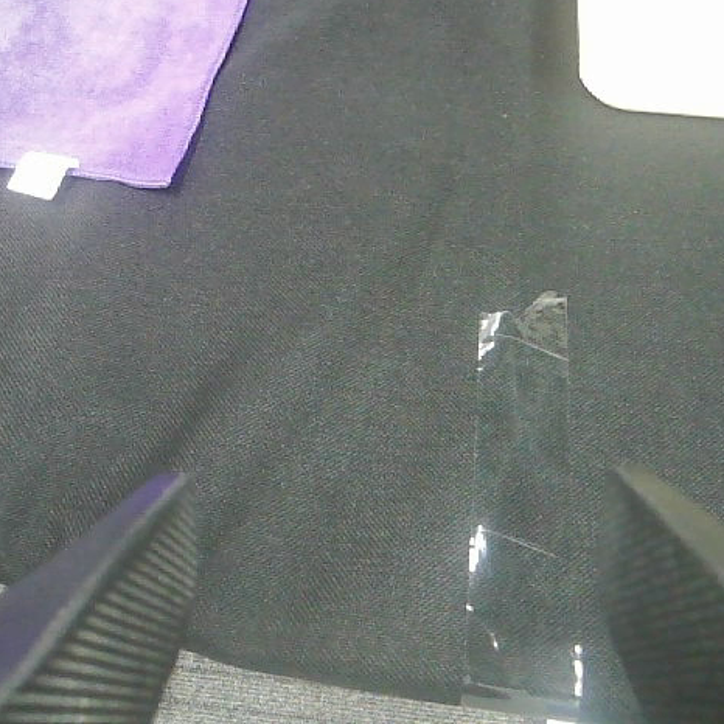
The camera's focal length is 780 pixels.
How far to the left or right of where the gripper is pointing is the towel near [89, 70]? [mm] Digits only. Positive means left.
179
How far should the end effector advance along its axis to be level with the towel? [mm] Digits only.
407
